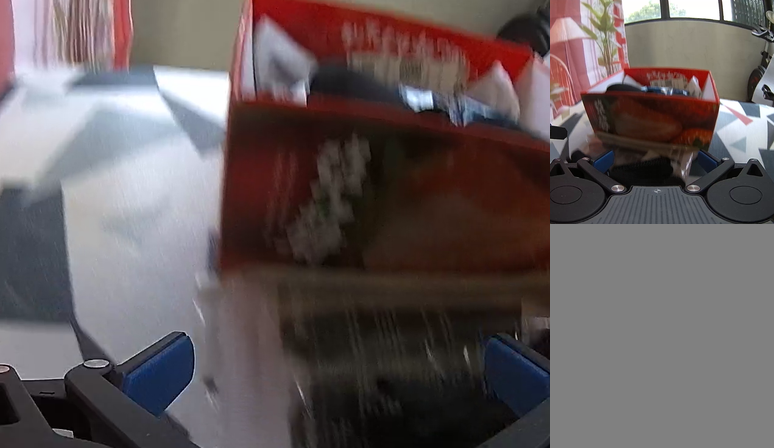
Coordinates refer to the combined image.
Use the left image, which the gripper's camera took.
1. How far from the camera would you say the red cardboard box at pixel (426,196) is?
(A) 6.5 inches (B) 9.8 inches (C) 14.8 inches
(B) 9.8 inches
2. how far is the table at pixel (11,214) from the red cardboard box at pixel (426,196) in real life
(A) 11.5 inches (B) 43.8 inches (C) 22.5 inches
(A) 11.5 inches
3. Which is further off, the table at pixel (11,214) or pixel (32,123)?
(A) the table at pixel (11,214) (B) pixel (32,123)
(B) pixel (32,123)
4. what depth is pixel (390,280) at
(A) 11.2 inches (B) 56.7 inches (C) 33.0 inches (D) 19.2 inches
(A) 11.2 inches
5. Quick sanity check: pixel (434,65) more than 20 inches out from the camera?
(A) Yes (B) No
(B) No
